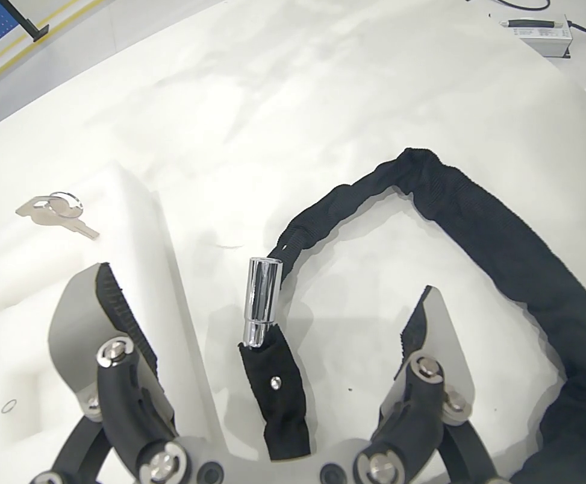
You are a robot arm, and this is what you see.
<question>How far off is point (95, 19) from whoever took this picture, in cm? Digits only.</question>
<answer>193.5</answer>
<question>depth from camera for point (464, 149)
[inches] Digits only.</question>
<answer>8.8</answer>
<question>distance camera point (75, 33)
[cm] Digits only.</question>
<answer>192.1</answer>
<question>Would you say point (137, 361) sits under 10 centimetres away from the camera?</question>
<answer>Yes</answer>
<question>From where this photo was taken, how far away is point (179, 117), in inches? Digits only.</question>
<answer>11.7</answer>
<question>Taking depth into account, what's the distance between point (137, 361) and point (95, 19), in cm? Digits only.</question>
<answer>276.0</answer>
